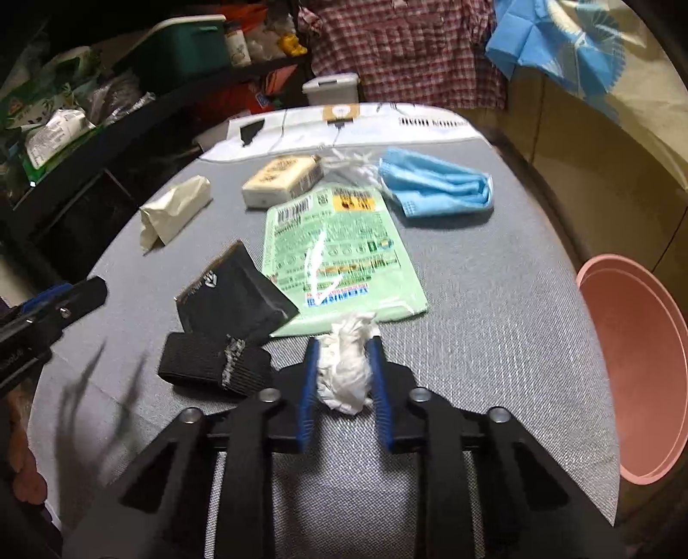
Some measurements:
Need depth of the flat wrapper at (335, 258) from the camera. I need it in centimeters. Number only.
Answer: 17.1
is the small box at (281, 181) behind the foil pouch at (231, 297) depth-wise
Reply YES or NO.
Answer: YES
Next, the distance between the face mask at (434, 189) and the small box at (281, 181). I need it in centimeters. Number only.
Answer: 12.9
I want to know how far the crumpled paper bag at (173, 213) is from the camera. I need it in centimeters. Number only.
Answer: 22.4
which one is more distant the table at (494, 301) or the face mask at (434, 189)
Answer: face mask
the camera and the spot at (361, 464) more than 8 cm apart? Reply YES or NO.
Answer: YES
